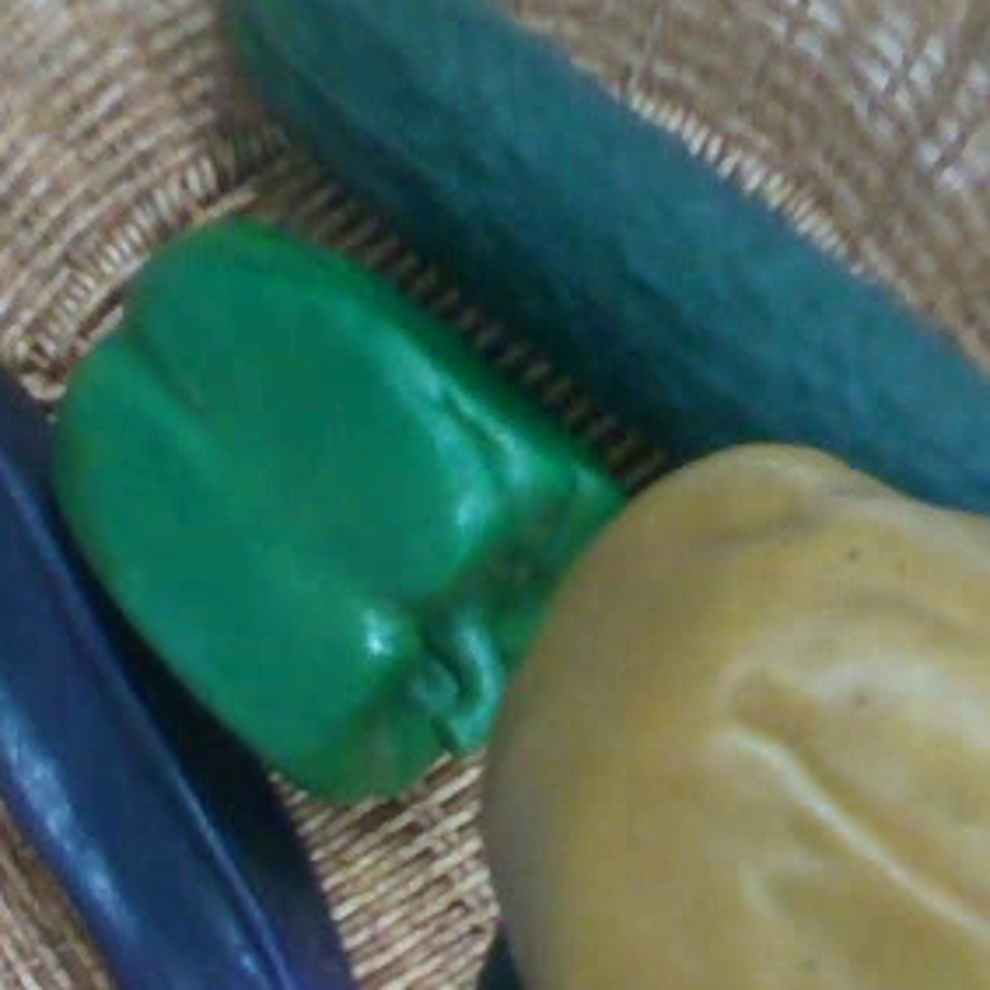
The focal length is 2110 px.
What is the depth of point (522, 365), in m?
0.342
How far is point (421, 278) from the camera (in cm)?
35.4
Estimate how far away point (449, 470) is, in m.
0.303
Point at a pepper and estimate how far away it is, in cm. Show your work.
Location: (313, 498)
Edge pixels: (171, 667), (456, 341)
Apparent span = sqrt((456 - 171)^2 + (667 - 341)^2) = 433 px
True span ≈ 6.5 cm
Distance from the camera = focal length * true span / apparent span = 2110 * 6.5 / 433 = 31.7 cm
